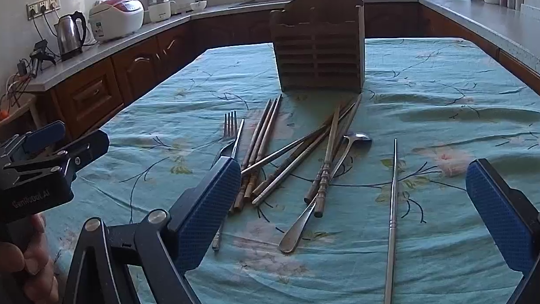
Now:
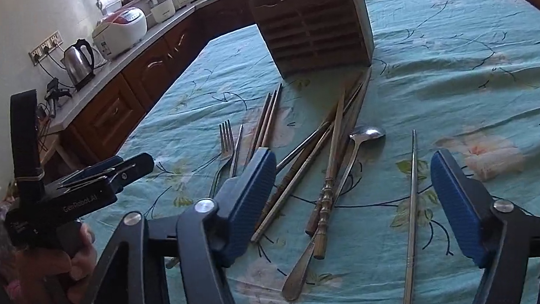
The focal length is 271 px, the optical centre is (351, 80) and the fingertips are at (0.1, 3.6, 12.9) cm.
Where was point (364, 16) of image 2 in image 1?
[362, 53]
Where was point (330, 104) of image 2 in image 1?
[326, 114]
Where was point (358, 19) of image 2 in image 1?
[359, 53]
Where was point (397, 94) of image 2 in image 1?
[383, 114]
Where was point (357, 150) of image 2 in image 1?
[350, 147]
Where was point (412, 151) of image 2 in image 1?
[393, 153]
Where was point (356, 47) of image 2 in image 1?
[352, 76]
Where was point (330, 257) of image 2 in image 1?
[325, 218]
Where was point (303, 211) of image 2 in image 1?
[301, 186]
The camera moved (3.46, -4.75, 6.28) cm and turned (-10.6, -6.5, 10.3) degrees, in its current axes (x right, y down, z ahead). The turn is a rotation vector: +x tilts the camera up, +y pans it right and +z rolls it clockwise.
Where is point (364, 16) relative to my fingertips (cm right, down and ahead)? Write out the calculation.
In image 1: (362, 53)
Lens distortion: small
Without the rotation = (362, 53) rotated by (10.6, 6.5, -10.3) degrees = (384, -4)
Parallax in x = 384 - 364 = 20 px
Pixels from centre = 384 - 351 = 33 px
Depth = (focal length * move right - pixels from centre * move ahead) / parallax = (271 * 3.46 - 33 * 6.28) / 20 = (937.66 - 207.24) / 20 = 730.42 / 20 = 36.5 cm
Right of the camera: about 1.7 cm
Down from the camera: about -8.8 cm
Offset = (right, down, depth) - fingertips = (1.7, -8.8, 36.5) - (0.1, 3.6, 12.9) = (1.6, -12.4, 23.6) cm
Between the fingers? no
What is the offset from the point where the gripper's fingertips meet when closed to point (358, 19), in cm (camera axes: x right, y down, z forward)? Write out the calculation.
In image 1: (359, 53)
Lens distortion: small
Without the rotation = (359, 53) rotated by (10.6, 6.5, -10.3) degrees = (381, -3)
Parallax in x = 381 - 358 = 23 px
Pixels from centre = 381 - 351 = 30 px
Depth = (focal length * move right - pixels from centre * move ahead) / parallax = (271 * 3.46 - 30 * 6.28) / 23 = (937.66 - 188.4) / 23 = 749.26 / 23 = 32.6 cm
Right of the camera: about 0.8 cm
Down from the camera: about -7.5 cm
Offset = (right, down, depth) - fingertips = (0.8, -7.5, 32.6) - (0.1, 3.6, 12.9) = (0.7, -11.1, 19.7) cm
Between the fingers? no
